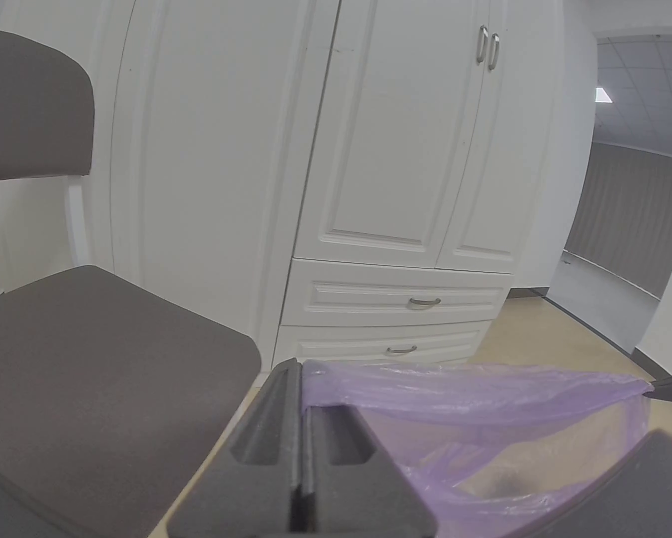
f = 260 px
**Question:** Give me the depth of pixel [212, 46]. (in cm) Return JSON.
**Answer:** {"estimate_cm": 32.3}

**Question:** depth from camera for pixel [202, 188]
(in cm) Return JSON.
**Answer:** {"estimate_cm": 43.8}

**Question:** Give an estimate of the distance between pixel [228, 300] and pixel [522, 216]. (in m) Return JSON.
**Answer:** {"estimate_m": 0.909}

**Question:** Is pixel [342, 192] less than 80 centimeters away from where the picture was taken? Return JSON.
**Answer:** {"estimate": true}

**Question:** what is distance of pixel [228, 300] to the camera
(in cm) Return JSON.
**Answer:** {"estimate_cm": 56.6}

